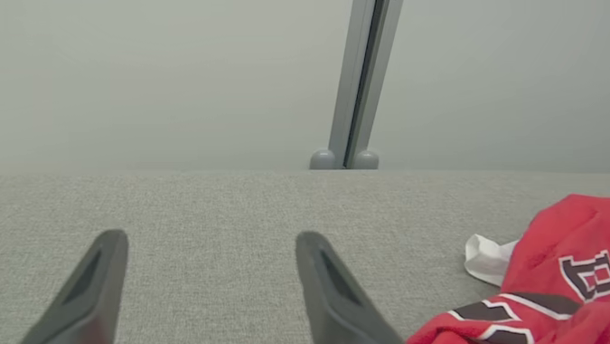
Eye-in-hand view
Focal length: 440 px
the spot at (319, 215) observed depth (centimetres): 34.9
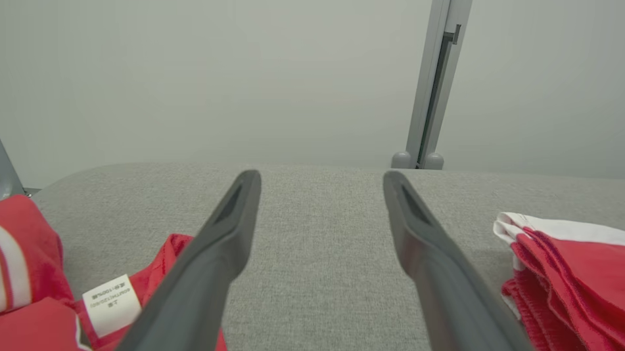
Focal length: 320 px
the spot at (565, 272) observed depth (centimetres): 16.6
